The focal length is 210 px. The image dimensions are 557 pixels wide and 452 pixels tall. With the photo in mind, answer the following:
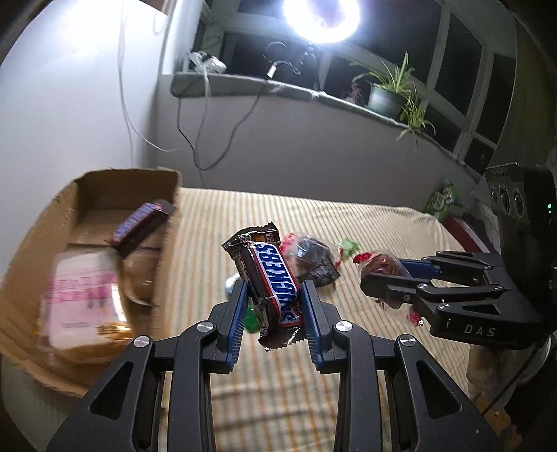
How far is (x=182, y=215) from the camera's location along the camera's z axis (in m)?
0.284

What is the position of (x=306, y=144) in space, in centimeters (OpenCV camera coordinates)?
(10.1, -27.6, 64.3)

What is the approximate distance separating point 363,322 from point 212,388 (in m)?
0.169

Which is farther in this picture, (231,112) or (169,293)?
(231,112)

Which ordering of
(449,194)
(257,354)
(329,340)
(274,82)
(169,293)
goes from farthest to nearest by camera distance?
1. (449,194)
2. (274,82)
3. (169,293)
4. (257,354)
5. (329,340)

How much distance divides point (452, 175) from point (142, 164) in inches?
51.17

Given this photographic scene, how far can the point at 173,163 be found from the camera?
0.622m

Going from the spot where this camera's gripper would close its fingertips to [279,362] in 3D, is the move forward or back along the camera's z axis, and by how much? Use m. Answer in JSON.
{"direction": "forward", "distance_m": 0.029}

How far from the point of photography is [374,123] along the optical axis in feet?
1.995

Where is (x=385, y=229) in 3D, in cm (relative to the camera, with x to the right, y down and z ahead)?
(21.0, -0.2, 36.7)

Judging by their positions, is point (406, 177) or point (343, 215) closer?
point (343, 215)

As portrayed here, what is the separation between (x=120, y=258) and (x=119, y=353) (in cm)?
8.6

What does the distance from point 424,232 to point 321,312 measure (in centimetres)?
44.7

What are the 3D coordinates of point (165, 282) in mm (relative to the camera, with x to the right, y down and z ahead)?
(-98, 46, 173)

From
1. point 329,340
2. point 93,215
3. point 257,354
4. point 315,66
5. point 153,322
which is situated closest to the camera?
point 329,340

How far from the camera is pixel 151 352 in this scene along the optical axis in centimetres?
6.1

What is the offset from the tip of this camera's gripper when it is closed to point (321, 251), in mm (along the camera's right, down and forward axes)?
(54, -11, 111)

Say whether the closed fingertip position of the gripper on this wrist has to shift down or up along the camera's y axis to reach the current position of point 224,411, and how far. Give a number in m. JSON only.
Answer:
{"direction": "down", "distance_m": 0.101}

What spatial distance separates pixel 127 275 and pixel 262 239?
0.131m

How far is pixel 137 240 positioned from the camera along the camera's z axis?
0.165 metres

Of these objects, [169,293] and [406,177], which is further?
[406,177]

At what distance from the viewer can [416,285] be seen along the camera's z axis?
12.0 centimetres

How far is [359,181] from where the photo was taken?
0.749m

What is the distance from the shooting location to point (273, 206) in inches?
13.62

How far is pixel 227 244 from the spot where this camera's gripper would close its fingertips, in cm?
4.0

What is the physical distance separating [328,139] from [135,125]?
1.883 feet

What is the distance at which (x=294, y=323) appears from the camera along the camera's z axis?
108 mm
